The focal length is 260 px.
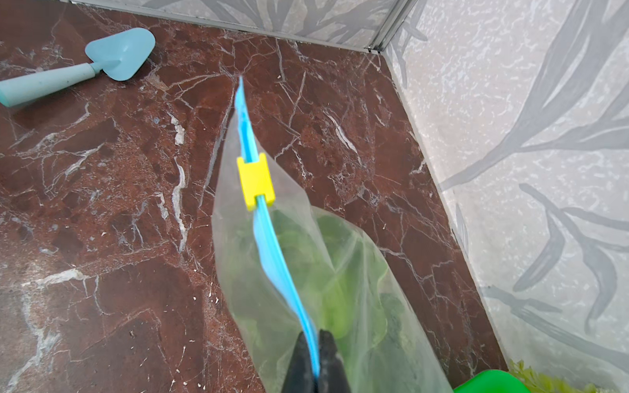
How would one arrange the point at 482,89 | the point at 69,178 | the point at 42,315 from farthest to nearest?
the point at 482,89, the point at 69,178, the point at 42,315

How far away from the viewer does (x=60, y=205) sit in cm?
30.2

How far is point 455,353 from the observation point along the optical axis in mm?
420

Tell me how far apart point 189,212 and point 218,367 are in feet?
0.582

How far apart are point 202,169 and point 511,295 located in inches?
21.65

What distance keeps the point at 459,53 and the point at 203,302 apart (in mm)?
599

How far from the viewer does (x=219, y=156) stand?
1.301 ft

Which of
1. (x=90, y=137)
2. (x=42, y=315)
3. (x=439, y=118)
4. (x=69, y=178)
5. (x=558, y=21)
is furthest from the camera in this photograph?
(x=439, y=118)

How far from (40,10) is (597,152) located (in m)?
0.803

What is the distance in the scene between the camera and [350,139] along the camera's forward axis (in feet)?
1.658

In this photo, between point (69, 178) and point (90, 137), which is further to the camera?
point (90, 137)

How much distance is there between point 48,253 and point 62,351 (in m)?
0.096

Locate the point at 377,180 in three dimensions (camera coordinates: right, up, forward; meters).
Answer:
(0.117, 0.027, 0.494)

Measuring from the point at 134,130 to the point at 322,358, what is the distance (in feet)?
1.315

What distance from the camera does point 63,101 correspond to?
343 millimetres

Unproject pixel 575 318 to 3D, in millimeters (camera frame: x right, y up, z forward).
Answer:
(384, -168, 393)

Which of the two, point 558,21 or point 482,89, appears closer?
point 558,21

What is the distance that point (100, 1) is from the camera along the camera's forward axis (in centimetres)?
42.5

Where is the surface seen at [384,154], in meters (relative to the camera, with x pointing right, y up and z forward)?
(0.138, 0.078, 0.525)

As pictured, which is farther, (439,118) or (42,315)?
(439,118)

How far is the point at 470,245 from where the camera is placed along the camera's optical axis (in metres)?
0.525

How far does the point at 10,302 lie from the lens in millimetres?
259

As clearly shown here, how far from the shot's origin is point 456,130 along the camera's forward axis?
0.536 meters
